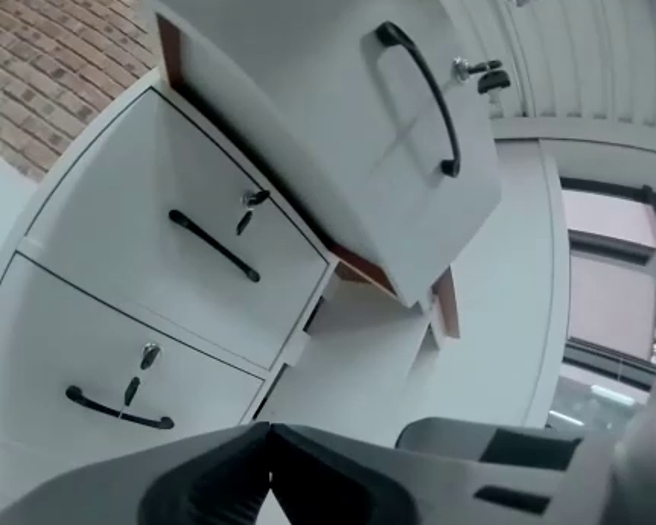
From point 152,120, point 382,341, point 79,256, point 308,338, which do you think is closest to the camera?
point 79,256

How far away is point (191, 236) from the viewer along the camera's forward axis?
195 millimetres

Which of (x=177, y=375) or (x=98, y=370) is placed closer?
(x=98, y=370)

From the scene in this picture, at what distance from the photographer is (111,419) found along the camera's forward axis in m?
0.124

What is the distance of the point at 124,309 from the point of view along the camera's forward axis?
0.146 metres

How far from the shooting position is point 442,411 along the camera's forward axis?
98.0 centimetres

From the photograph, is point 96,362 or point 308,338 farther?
point 308,338

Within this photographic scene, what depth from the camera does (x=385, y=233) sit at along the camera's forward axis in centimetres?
17.4

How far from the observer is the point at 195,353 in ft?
0.646

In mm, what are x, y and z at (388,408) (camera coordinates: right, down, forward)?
(204, 424, 614)

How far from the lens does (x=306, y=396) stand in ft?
2.490

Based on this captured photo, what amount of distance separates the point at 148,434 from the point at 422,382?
3.280 feet

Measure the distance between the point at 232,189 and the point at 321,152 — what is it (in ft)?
0.451

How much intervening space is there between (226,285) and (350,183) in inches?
6.33

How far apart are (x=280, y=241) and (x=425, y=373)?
3.047ft

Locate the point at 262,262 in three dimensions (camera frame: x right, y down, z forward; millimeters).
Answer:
(-74, -1, 258)

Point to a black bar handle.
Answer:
(431, 84)

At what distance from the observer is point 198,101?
0.198 m
